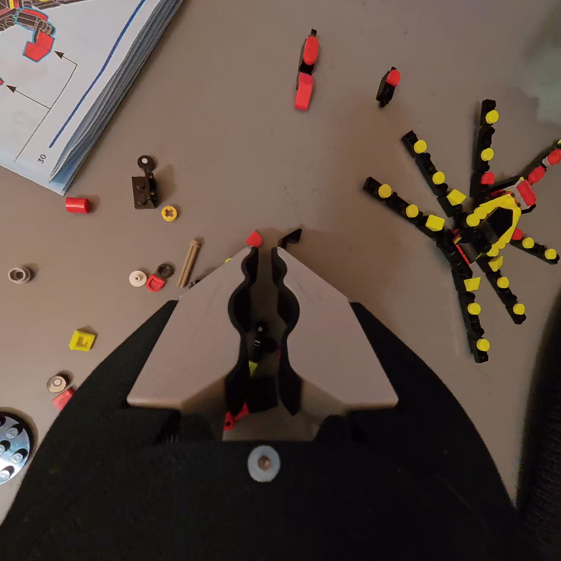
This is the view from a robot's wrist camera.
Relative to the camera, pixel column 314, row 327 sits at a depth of 0.09 metres.
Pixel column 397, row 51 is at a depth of 0.19 metres.
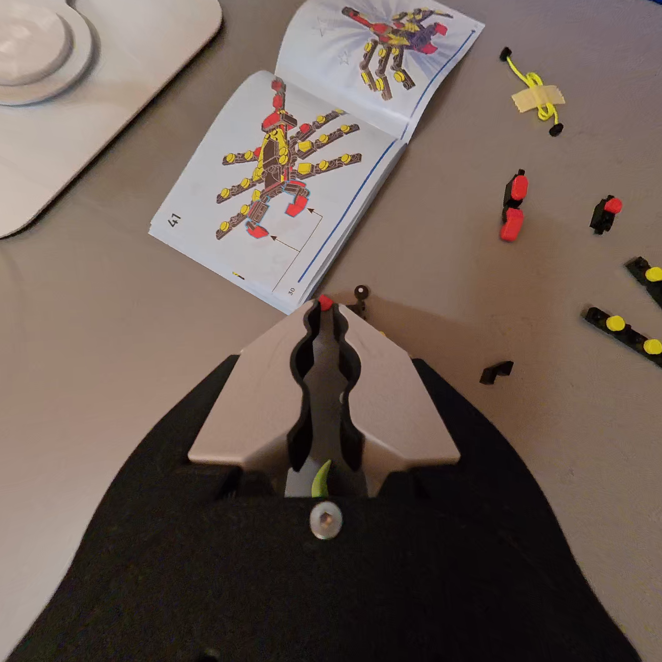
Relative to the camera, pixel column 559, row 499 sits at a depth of 0.14 metres.
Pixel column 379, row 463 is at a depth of 0.07 metres.
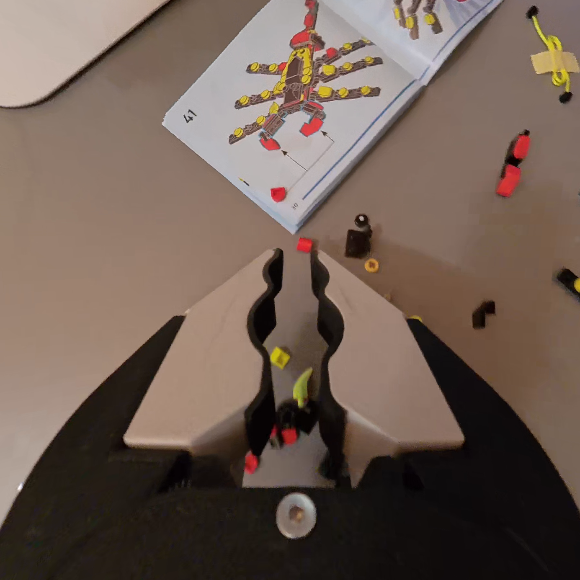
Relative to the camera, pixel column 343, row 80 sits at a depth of 0.20 metres.
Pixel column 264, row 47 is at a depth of 0.20 metres.
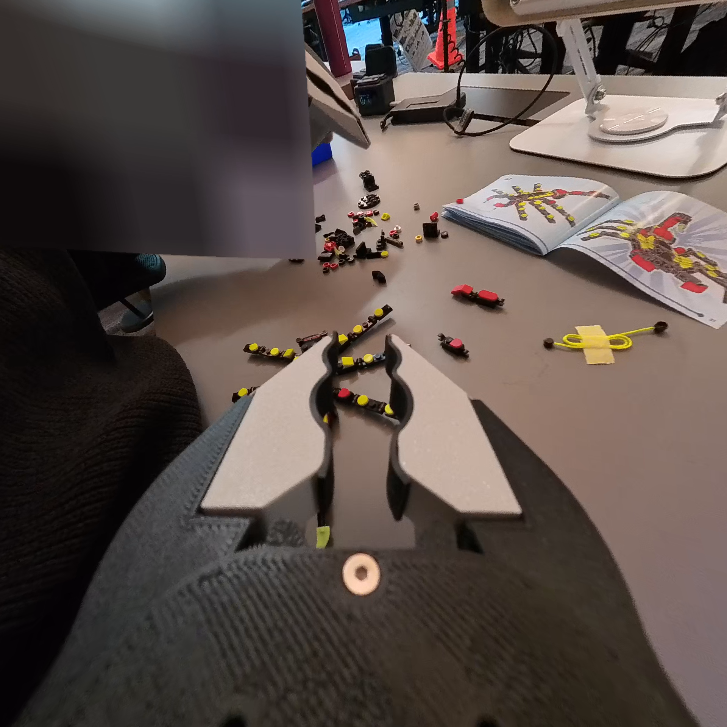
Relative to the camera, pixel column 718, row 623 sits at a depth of 0.13 metres.
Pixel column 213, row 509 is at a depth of 0.06 metres.
